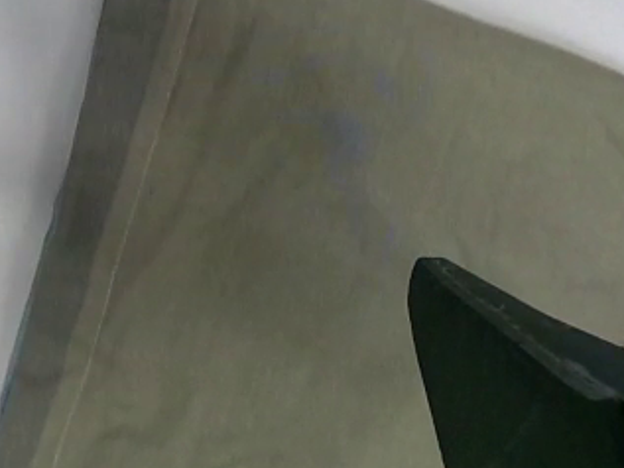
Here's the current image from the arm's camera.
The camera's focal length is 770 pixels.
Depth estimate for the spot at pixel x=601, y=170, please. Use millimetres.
About 249 mm
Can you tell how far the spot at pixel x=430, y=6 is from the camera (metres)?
About 0.215 m
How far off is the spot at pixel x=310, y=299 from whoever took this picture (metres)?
About 0.239 m
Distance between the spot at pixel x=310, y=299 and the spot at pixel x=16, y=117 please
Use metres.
About 0.102 m
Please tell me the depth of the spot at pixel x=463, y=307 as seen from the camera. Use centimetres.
About 12.2 cm
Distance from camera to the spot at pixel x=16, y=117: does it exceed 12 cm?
Yes
